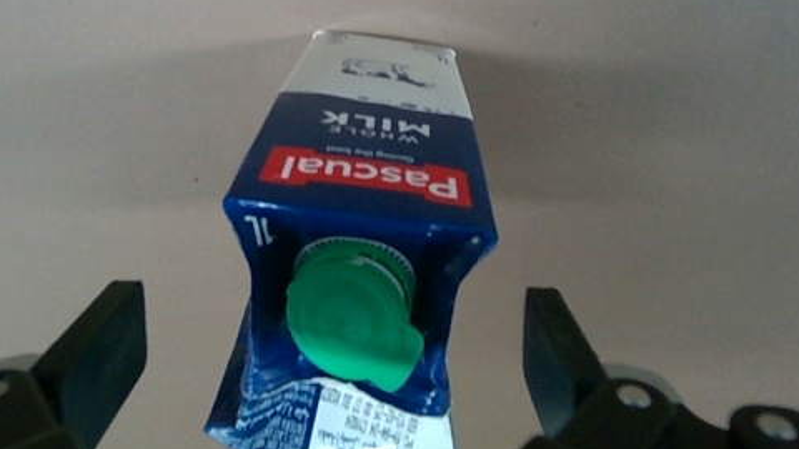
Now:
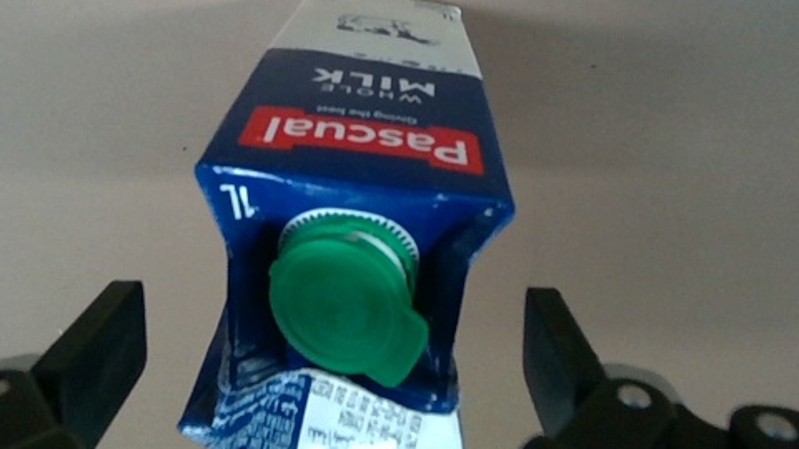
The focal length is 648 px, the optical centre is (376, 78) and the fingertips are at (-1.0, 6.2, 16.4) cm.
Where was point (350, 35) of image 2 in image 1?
[354, 79]
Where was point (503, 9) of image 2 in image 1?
[495, 50]
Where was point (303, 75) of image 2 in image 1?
[313, 117]
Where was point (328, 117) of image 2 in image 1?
[336, 156]
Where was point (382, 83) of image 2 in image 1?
[383, 125]
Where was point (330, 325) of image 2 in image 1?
[339, 338]
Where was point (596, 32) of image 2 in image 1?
[583, 71]
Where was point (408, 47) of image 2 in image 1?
[406, 90]
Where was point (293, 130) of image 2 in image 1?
[306, 168]
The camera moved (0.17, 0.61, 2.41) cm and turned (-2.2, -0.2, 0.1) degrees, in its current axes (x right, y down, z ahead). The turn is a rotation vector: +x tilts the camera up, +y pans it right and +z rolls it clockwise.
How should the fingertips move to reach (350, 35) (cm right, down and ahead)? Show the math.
Match in image 1: (354, 79)
Lens distortion: small
With the camera's turn undone = (354, 79) rotated by (2.2, 0.2, -0.1) degrees = (356, 54)
Parallax in y = 54 - 35 = 19 px
Pixels from centre = 54 - 78 = -24 px
Depth = (focal length * move down - pixels from centre * move ahead) / parallax = (648 * 0.61 - (-24) * 2.41) / 19 = (395.28 - (-57.84)) / 19 = 453.12 / 19 = 23.8 cm
Right of the camera = (x - centre x) * depth / focal length = (350 - 376) * 23.8 / 648 = -1.0 cm
Down from the camera = (y - centre y) * depth / focal length = (35 - 78) * 23.8 / 648 = -1.6 cm
From the fingertips = (right, down, depth) - fingertips = (-1.0, -1.6, 23.8) - (-1.0, 6.2, 16.4) = (0.0, -7.8, 7.4) cm
Between the fingers? no
